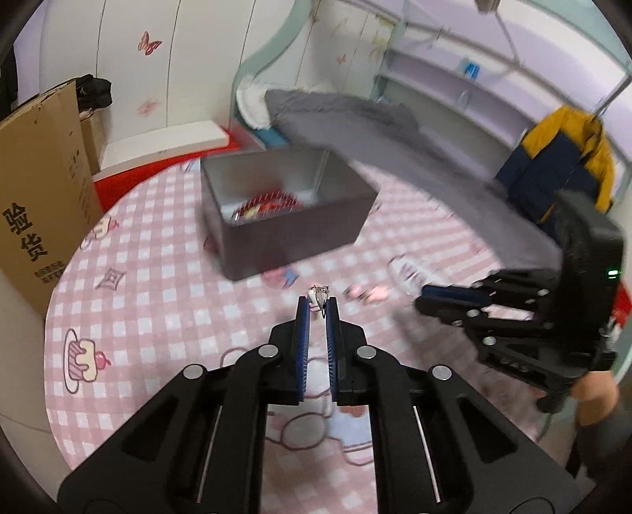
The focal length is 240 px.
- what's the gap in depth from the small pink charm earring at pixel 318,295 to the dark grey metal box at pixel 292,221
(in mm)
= 45
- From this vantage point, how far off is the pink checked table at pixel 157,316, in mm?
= 149
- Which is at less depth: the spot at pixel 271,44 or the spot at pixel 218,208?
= spot at pixel 218,208
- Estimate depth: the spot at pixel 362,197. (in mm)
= 202
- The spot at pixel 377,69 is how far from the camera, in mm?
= 1521
